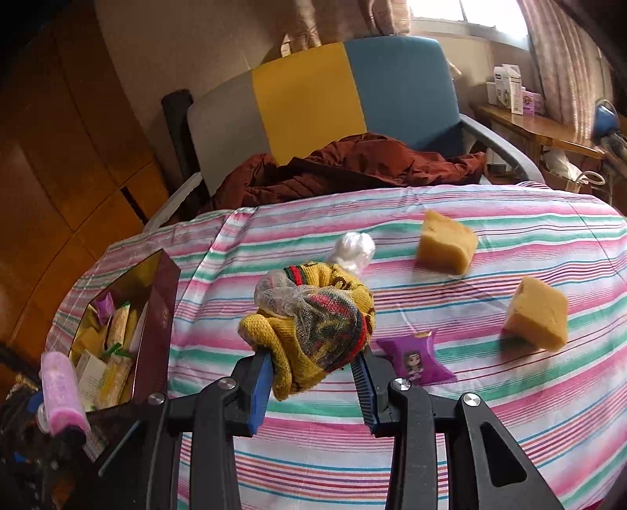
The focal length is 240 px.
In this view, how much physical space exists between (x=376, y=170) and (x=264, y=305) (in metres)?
0.444

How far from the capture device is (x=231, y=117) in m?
0.807

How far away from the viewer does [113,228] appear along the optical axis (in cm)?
92.6

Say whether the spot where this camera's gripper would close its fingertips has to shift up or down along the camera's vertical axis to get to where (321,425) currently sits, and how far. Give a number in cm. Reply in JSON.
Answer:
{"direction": "down", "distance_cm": 8.9}

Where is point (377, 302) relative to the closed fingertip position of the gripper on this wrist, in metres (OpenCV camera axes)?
(0.067, -0.007, 0.115)

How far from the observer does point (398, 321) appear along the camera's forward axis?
0.730ft

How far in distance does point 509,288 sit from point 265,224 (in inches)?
14.64

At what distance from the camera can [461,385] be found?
0.160 metres

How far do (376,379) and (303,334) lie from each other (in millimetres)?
35

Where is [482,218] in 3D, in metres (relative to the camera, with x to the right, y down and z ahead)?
(0.245, -0.081, 0.278)

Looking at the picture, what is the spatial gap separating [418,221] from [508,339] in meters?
0.199

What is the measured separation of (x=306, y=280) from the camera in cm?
12.2

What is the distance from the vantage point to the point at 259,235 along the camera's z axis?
0.383 m

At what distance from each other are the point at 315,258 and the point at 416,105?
0.761 meters

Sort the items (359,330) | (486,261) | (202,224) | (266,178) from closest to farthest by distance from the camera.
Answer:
(359,330), (486,261), (202,224), (266,178)

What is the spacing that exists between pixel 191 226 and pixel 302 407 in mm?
479

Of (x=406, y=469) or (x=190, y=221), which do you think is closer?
(x=406, y=469)

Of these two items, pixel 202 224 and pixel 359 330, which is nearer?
pixel 359 330

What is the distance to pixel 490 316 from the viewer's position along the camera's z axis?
19.2 centimetres

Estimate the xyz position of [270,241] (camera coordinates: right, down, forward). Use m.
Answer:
(-0.064, -0.050, 0.364)

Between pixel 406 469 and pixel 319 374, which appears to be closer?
pixel 406 469

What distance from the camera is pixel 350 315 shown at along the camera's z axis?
0.102 m

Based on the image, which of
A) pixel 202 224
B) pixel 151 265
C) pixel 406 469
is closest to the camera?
pixel 406 469

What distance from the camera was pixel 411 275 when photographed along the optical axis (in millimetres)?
255

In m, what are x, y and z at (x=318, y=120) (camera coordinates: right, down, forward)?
(0.023, -0.567, 0.756)

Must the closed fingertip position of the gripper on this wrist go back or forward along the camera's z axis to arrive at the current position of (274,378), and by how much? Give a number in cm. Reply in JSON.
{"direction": "back", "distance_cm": 2.7}

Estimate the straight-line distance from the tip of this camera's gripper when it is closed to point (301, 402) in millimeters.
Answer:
98
